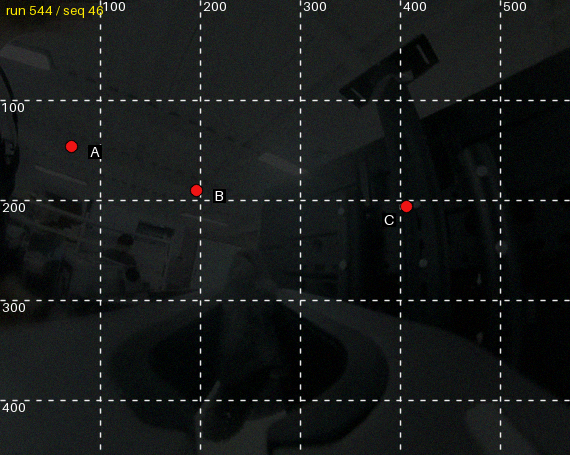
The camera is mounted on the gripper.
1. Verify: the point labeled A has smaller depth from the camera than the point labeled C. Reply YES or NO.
NO
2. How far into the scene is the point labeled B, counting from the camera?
372 cm
